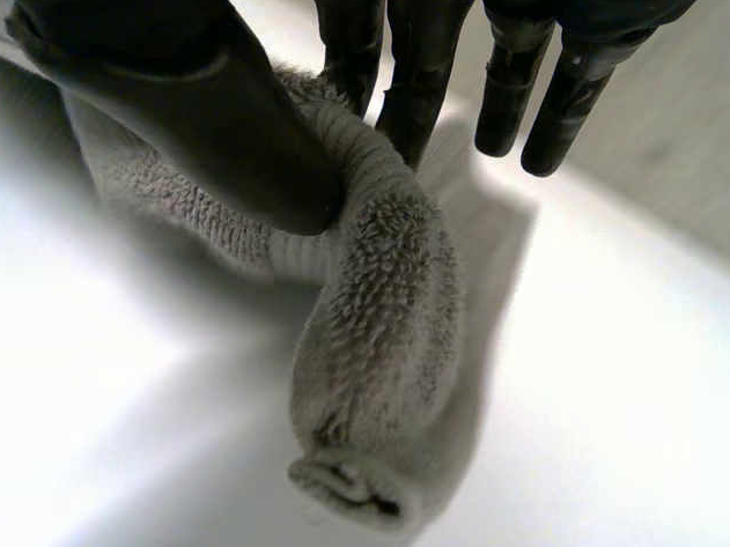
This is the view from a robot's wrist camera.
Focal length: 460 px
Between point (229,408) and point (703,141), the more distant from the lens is point (703,141).
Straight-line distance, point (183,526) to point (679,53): sixty-six centimetres.
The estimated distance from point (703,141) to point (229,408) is sixty-one centimetres.
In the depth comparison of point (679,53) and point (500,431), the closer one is point (500,431).
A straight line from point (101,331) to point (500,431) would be seventeen centimetres long.
